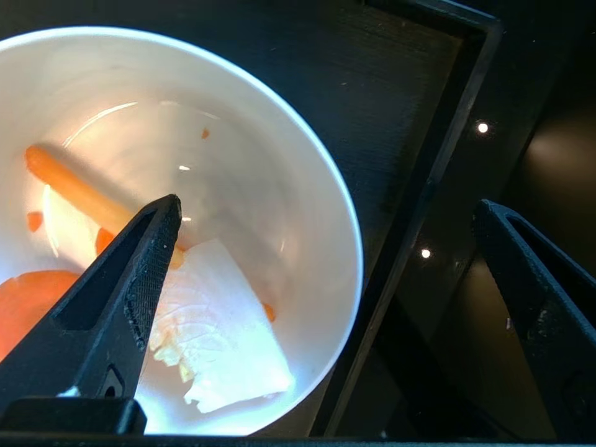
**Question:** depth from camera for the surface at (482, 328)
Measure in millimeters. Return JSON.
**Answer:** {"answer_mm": 171}

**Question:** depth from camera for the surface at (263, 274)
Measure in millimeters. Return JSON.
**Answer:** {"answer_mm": 146}

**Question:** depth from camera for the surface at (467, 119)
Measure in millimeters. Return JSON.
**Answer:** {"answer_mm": 141}

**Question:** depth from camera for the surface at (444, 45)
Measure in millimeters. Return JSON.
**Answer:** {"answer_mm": 130}

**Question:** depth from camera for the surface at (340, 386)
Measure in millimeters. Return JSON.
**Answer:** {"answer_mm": 168}

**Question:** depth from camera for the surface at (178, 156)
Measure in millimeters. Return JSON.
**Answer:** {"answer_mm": 136}

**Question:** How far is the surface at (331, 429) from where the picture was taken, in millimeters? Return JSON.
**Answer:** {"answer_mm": 176}

